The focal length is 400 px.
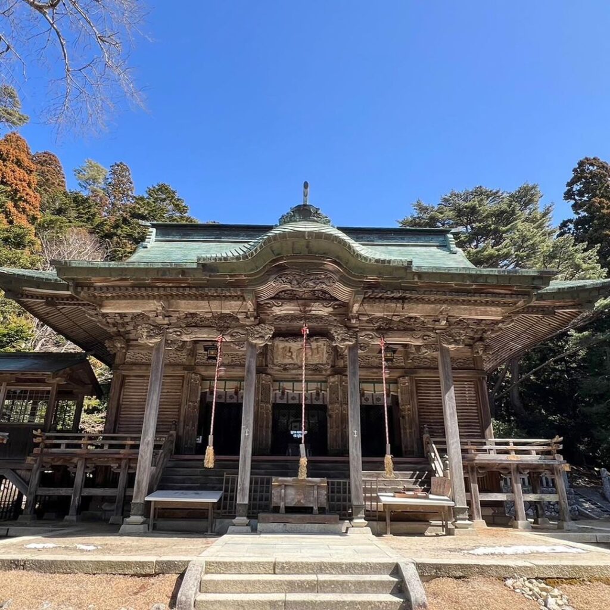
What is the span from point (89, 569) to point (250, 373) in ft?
15.2

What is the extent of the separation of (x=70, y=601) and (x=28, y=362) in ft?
33.2

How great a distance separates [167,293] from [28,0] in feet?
18.6

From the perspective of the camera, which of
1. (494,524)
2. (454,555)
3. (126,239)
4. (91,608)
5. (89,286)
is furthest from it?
(126,239)

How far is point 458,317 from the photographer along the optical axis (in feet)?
31.5

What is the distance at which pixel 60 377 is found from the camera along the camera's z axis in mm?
12023

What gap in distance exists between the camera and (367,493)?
31.6 ft

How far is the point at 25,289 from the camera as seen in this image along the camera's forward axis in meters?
9.23

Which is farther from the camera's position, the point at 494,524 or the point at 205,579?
the point at 494,524

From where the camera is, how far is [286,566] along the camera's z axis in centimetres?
491

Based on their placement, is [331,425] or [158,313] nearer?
[158,313]

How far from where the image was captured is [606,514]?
50.7 feet

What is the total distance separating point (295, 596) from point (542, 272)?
25.3 ft

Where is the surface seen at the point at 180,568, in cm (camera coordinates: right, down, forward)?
(-152, 321, 488)

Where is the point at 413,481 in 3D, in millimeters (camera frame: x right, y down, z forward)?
(2731, 4461, 10109)

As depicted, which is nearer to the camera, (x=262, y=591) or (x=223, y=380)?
(x=262, y=591)

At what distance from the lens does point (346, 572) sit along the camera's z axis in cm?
491

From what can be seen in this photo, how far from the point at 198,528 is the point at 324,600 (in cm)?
567

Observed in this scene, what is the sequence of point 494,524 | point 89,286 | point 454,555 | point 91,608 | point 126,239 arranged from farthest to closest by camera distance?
point 126,239, point 494,524, point 89,286, point 454,555, point 91,608

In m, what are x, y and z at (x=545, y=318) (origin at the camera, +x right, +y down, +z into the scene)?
(6.24, 0.36, 10.39)

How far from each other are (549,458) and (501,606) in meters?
6.62

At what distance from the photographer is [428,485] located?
10289 millimetres

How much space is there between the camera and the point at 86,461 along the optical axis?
998cm
